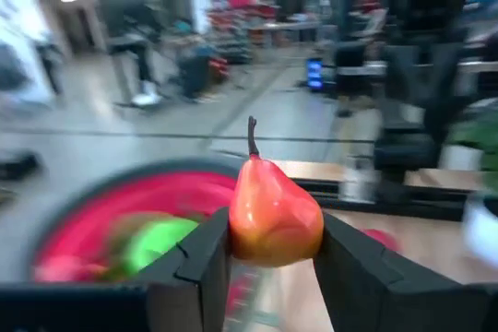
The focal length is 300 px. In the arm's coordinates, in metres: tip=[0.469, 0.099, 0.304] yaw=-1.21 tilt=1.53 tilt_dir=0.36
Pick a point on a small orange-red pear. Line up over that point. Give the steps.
Small orange-red pear: pixel (274, 214)
Spot straight below the gripper: (271, 220)
Gap right in the picture ≈ 0.000 m
Gap up in the picture ≈ -0.020 m (as if seen from straight overhead; perspective puts the point's pixel above the landing spot)
Picture right, in the arm's axes = (cos(yaw), sin(yaw)) = (cos(-1.21), sin(-1.21)) = (0.353, -0.936)
Picture up, in the arm's axes = (-sin(yaw), cos(yaw)) = (0.936, 0.353)
Move = gap right * picture right + gap up * picture up = 0.000 * (0.353, -0.936) + (-0.020) * (0.936, 0.353) = (-0.019, -0.007) m
Goal = tip + move = (0.469, 0.099) + (-0.019, -0.007) = (0.450, 0.092) m
Distance to move = sqrt((-0.019)^2 + (-0.007)^2) = 0.02025 m
Lined up before the move (within 0.02 m)? 0.02025 >= 0.02, so no
